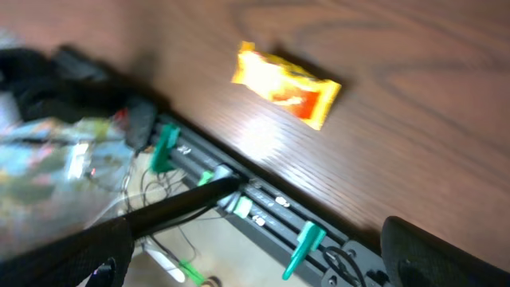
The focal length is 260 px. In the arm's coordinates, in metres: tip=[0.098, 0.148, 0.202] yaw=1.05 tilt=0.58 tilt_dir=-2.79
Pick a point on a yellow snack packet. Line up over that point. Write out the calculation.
Yellow snack packet: at (276, 79)
Spot straight below the gripper: (341, 161)
Error right in the image: about -0.061 m
Error up in the image: about 0.088 m
Image right, in the arm's axes = (cos(yaw), sin(yaw)) = (cos(1.05), sin(1.05)) = (0.498, 0.867)
Image up, in the arm's axes = (-sin(yaw), cos(yaw)) = (-0.867, 0.498)
Move = error right * image right + error up * image up = -0.061 * (0.498, 0.867) + 0.088 * (-0.867, 0.498) = (-0.107, -0.009) m
New position = tip + move = (0.098, 0.148) + (-0.107, -0.009) = (-0.009, 0.139) m
Length of the move = sqrt((-0.107)^2 + (-0.009)^2) = 0.107 m
Lined up to begin with (within 0.02 m)? 0.107 >= 0.02, so no
